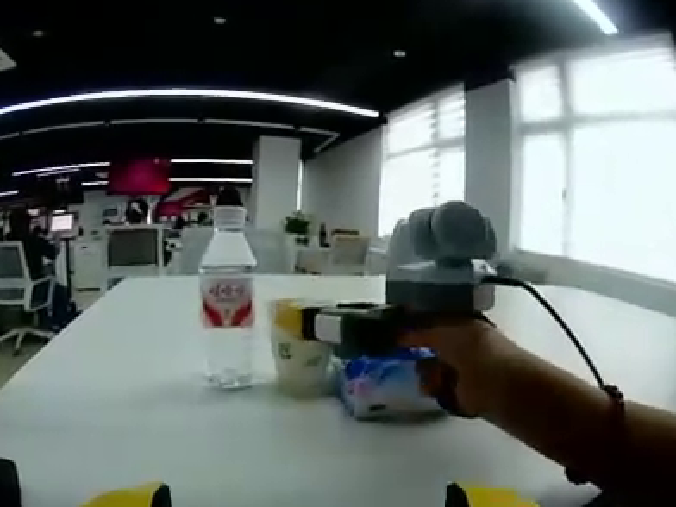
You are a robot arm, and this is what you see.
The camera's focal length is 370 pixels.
Would you say the white worktop at (292, 469) is behind the point at (600, 275), depth-wise, from the camera's view? Return a boolean.
False
Would you say the white table at (118, 450) is behind the point at (140, 85), depth-wise, from the camera's view? Return a boolean.
False
Would you say the point at (509, 149) is behind the point at (85, 250), depth-wise, from the camera's view? Return a boolean.
False
Would you say the point at (99, 131) is behind the point at (183, 449), depth-wise, from the camera's view? Return a boolean.
True
Along the viewing direction, how far away is the point at (180, 75)? Answer in metres.
Around 3.57 m
dist the white worktop at (292, 469) to the white table at (118, 450)? Answer in metres.
Around 0.13 m
How distant is the point at (140, 85) from the point at (180, 75)? Answer in metres.
Around 0.53 m
